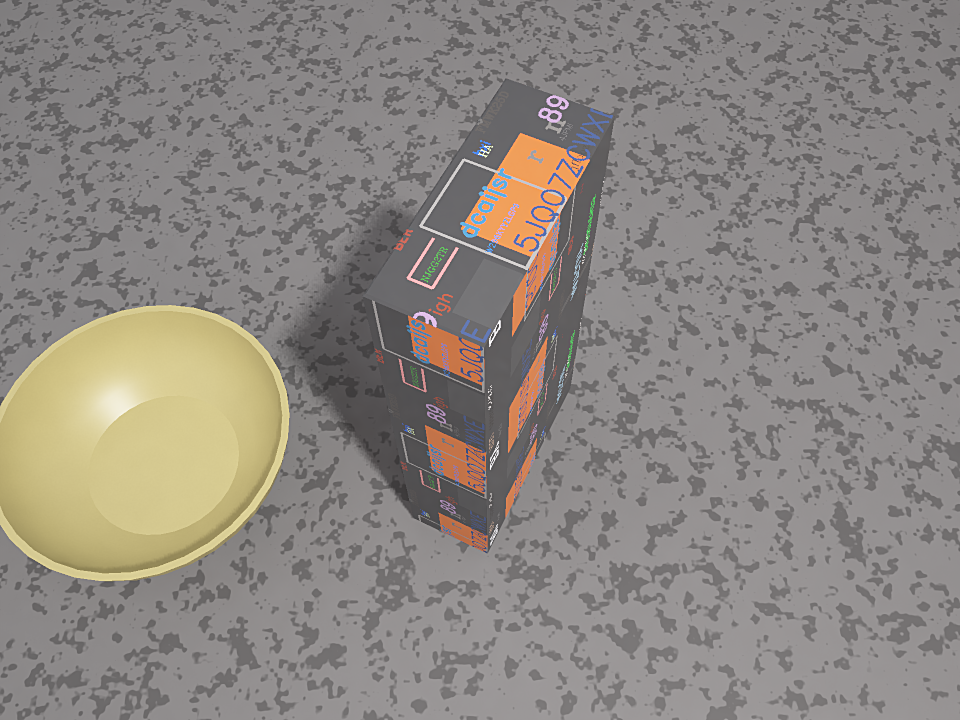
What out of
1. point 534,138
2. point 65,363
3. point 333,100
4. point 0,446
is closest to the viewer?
point 534,138

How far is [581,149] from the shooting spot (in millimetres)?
265

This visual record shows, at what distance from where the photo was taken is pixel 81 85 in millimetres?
528

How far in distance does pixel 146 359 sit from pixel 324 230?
0.113m

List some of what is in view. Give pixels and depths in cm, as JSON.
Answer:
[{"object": "bowl", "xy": [140, 443], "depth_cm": 41.4}]

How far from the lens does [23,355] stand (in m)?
0.442

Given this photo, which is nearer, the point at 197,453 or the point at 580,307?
the point at 580,307

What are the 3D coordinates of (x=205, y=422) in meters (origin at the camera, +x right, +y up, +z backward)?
(-0.126, -0.029, -0.419)

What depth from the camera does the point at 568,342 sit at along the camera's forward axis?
14.41 inches

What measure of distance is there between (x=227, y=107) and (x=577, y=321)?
0.270 metres

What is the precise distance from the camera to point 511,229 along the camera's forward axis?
25.2 cm

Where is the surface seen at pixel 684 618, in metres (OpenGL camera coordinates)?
(0.085, -0.107, -0.377)

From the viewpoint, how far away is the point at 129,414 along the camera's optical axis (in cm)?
42.1

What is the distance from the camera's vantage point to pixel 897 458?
410mm

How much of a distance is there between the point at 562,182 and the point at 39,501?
10.62 inches

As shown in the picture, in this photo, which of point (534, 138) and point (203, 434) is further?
point (203, 434)

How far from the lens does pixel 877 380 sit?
1.409ft
